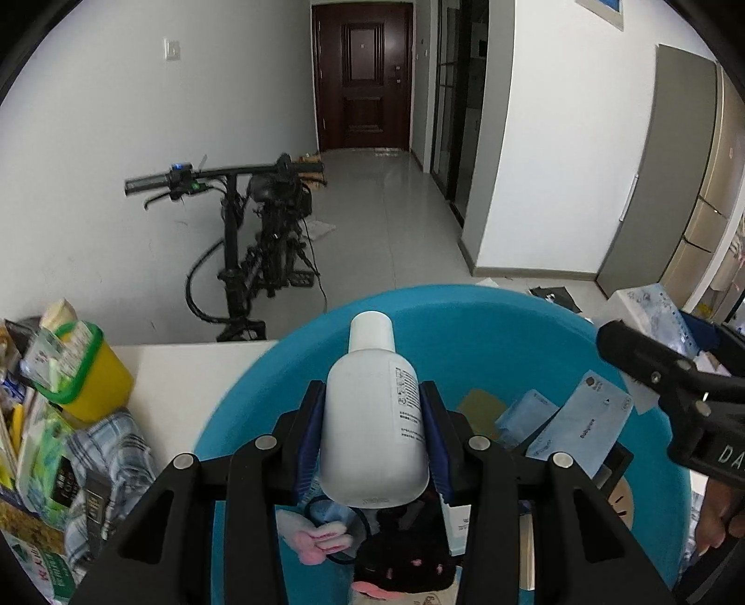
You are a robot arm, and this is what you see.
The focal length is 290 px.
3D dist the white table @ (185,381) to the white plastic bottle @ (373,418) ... 10.7 inches
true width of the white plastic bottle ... 1.4 inches
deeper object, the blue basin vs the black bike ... the black bike
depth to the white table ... 10.3 inches
